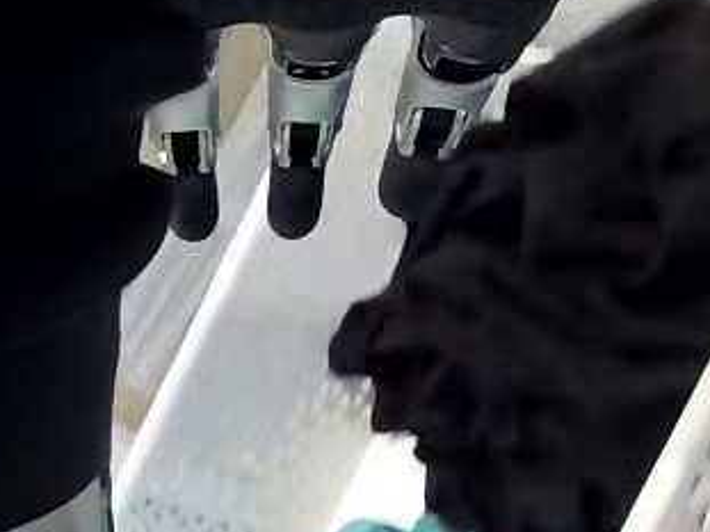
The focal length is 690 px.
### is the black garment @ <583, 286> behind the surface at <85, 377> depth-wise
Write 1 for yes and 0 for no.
1

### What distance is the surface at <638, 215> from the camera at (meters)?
roughly 0.275 m

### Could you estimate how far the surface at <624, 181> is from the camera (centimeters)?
roughly 27.9 cm

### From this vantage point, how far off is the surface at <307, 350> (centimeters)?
roughly 38.9 cm

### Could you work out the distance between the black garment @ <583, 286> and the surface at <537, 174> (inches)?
roughly 1.8 in

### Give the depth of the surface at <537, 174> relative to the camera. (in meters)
roughly 0.287 m

